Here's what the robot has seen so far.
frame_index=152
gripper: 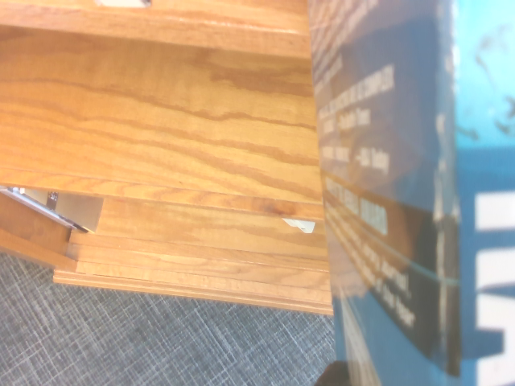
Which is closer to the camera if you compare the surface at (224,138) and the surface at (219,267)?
the surface at (224,138)
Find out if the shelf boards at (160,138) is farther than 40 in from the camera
no
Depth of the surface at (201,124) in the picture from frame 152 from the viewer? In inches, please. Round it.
roughly 22 in
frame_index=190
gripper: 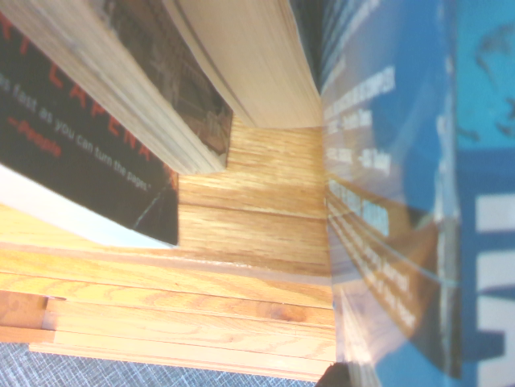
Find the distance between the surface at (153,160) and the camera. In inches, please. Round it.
roughly 6 in
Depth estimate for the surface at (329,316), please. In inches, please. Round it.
roughly 19 in
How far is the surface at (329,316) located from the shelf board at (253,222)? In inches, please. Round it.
roughly 14 in
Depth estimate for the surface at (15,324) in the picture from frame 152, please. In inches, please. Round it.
roughly 37 in
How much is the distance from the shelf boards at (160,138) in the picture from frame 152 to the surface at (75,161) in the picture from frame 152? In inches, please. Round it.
roughly 4 in
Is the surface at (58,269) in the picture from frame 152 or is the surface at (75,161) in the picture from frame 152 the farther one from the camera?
the surface at (58,269) in the picture from frame 152
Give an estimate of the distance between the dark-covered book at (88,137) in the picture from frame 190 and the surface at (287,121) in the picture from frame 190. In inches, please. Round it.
roughly 3 in
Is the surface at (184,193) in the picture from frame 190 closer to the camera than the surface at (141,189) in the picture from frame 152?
yes
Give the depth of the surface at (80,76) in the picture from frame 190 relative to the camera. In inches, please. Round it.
roughly 4 in
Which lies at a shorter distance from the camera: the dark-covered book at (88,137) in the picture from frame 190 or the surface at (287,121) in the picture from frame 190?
the dark-covered book at (88,137) in the picture from frame 190
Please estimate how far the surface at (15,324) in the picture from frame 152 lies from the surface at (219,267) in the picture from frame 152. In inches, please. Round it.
roughly 16 in
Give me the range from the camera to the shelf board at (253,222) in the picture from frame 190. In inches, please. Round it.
roughly 6 in
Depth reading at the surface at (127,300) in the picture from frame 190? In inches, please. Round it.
roughly 19 in
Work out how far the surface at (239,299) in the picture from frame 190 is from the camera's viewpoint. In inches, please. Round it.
roughly 19 in
